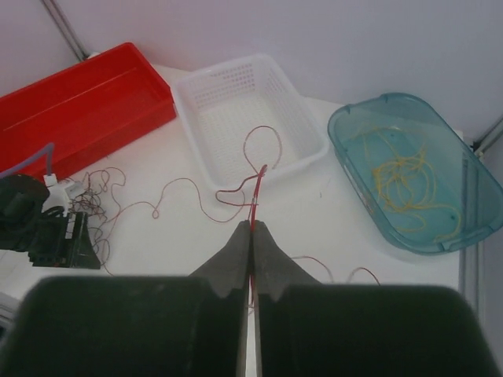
Q: Which direction on screen, down or up, brings the red tray at 95,106 to the teal tray at 428,194?
A: Down
Q: Would the white basket at 228,98 be narrow enough for fingers opened to 60 cm?
A: Yes
Q: In terms of the image's left and right, which way does the white basket at 228,98 go to reach the red tray at 95,106?
A: Left
Q: Assuming the white basket at 228,98 stays put, should the teal tray at 428,194 be carried down or up in the picture to reach it?
A: Up
